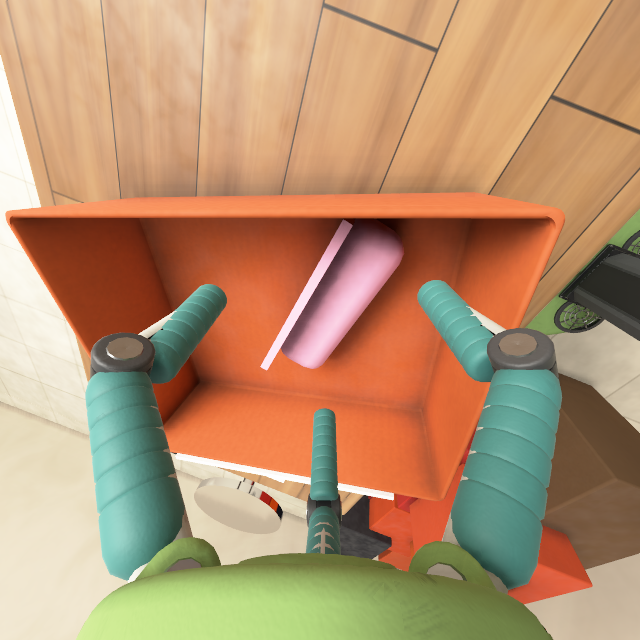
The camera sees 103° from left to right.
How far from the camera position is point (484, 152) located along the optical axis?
0.21 meters

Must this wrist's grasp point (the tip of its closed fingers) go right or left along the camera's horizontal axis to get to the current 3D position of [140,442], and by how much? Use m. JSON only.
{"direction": "left", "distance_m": 0.041}

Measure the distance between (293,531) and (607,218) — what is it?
116.71 inches

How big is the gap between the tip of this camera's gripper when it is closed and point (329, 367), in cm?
22.5

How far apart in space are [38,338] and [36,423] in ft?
3.91

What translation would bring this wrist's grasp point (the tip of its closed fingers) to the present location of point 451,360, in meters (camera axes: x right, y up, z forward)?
(0.131, -0.028, 0.123)

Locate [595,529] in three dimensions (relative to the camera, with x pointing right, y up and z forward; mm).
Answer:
(906, -689, 826)

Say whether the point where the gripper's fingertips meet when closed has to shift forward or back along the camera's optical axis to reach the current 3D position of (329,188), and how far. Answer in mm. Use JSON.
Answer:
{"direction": "forward", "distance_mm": 113}

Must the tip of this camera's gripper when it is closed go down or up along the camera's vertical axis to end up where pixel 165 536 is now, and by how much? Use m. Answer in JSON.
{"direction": "down", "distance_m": 0.028}

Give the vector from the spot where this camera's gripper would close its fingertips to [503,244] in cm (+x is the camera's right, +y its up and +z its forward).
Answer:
(12.3, 6.3, 4.0)

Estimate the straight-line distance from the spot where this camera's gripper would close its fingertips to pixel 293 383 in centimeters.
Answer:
26.4

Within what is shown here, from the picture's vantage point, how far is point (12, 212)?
181mm

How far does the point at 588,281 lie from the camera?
71.6 centimetres

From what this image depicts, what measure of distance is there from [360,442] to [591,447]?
37.77 inches

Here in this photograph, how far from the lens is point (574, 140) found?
0.636ft

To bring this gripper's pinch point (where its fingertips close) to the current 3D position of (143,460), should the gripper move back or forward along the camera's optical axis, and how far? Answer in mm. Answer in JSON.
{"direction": "back", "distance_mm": 76}

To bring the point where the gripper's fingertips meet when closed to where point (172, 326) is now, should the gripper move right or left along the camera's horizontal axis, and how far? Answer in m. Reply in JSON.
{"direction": "left", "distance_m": 0.050}

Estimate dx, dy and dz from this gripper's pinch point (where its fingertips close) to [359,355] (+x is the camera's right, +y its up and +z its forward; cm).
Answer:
(5.0, -3.4, 19.8)

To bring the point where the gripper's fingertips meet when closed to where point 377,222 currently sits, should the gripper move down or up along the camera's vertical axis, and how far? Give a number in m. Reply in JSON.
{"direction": "up", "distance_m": 0.096}

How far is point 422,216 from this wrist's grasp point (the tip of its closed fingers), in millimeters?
86
